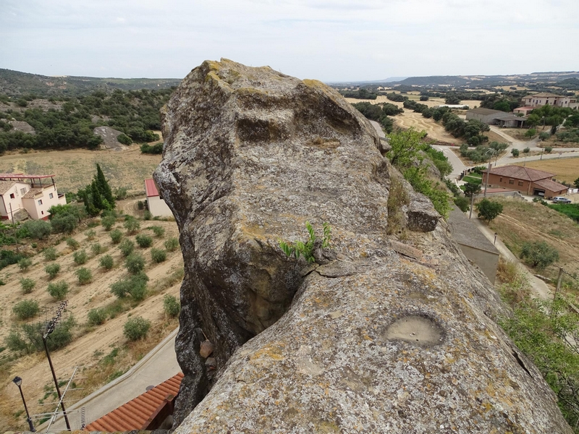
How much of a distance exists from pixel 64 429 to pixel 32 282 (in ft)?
51.3

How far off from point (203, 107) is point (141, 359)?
44.2 feet

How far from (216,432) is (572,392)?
6.79 m

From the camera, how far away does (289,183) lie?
26.6ft

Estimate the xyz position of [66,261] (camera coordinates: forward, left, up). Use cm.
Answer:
(2959, 1799, -360)

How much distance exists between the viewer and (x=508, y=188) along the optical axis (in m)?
53.6

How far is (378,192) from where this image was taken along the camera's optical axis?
27.0 feet

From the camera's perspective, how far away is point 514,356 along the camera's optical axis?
5.45 meters

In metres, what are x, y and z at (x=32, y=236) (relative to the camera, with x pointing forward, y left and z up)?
(34.38, 24.09, -1.87)

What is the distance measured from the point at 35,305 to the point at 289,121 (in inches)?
870

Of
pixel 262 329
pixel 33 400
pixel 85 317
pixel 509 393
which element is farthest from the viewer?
pixel 85 317

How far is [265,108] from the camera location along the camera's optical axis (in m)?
9.42

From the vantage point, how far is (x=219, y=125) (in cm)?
915

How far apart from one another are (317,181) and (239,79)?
164 inches

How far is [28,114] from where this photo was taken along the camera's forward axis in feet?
251

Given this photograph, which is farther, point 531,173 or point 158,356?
point 531,173

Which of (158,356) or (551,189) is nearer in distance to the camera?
(158,356)

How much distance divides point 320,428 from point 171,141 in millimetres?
8374

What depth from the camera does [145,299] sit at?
2314cm

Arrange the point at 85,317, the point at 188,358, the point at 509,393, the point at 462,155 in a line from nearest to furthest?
the point at 509,393, the point at 188,358, the point at 85,317, the point at 462,155

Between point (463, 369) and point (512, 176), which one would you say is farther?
point (512, 176)

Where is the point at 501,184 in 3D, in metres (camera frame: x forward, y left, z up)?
(54.91, -31.75, 4.94)

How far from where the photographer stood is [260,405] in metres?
3.92
